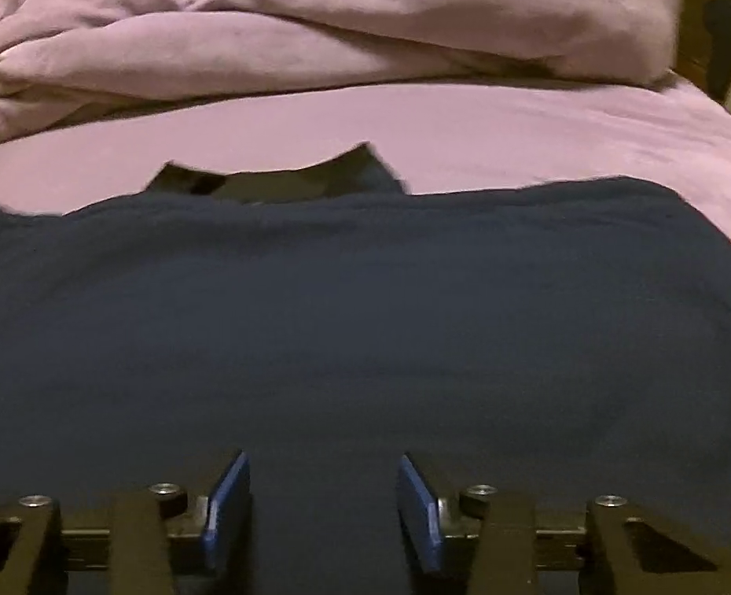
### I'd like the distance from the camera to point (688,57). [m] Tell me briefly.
Depth: 2.636 meters.

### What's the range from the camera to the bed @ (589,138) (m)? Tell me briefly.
Maybe 0.524 meters.

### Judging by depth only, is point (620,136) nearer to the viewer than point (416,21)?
Yes

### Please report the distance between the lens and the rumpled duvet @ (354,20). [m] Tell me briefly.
I'd estimate 0.668 meters.

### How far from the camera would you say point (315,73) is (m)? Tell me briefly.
0.688 meters.

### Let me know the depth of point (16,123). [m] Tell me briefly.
Maybe 0.721 meters.

